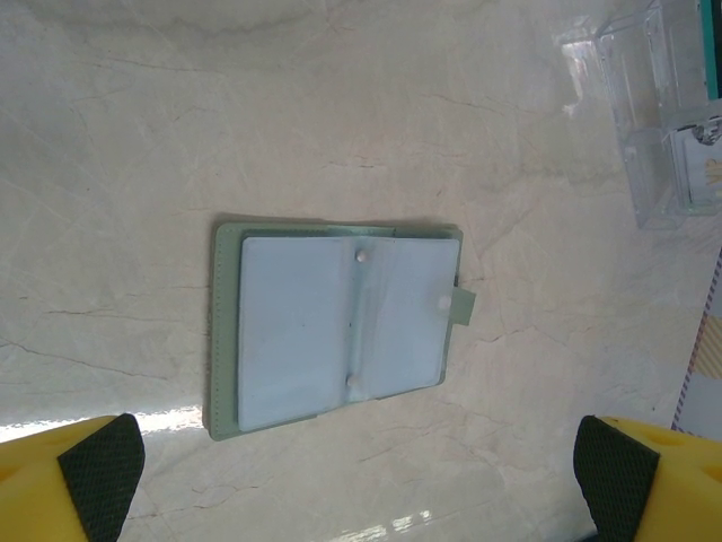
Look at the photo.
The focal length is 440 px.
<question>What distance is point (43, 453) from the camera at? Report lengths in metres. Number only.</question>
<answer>0.072</answer>
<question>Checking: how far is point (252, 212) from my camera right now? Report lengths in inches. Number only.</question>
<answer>8.0</answer>
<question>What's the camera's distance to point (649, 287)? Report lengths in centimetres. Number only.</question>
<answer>47.5</answer>
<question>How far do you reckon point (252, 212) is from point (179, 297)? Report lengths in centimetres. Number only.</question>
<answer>4.9</answer>
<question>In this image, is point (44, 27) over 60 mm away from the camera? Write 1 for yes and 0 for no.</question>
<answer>1</answer>
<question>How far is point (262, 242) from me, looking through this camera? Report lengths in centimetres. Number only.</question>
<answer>20.1</answer>
